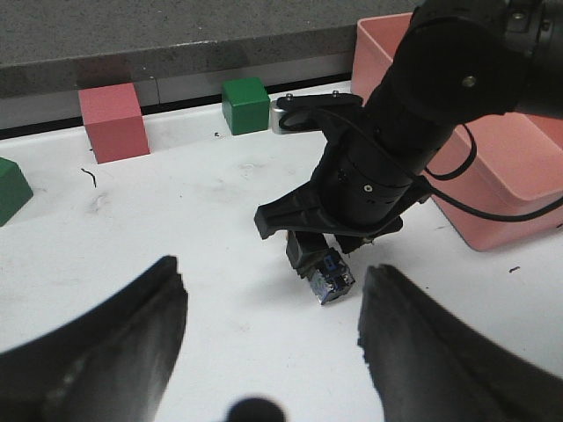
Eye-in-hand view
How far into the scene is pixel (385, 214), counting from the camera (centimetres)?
Approximately 32.7 cm.

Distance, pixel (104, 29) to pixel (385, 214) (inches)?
Somewhere around 15.5 in.

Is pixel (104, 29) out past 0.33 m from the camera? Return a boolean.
true

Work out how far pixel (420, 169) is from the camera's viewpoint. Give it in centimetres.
It's 28.7 cm away.

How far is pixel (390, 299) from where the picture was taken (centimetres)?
It's roughly 10.2 cm from the lens.

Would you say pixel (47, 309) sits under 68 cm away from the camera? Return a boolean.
true

